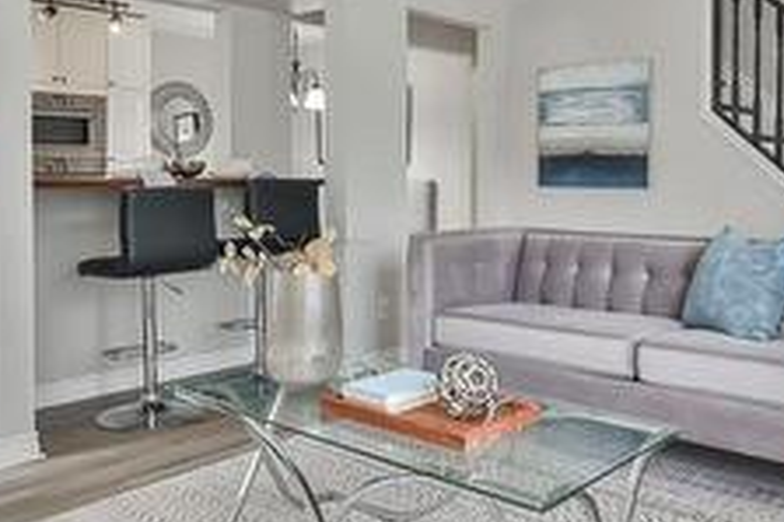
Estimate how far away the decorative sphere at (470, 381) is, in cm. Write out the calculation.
Edge pixels: (469, 352), (469, 420)
Physical size ≈ 17.9 cm
Size in the image = 420 − 352 = 68 px
Focal length ≈ 790 px
Depth = focal length × physical size / size in the image = 790 × 17.9 / 68 = 208.0 cm
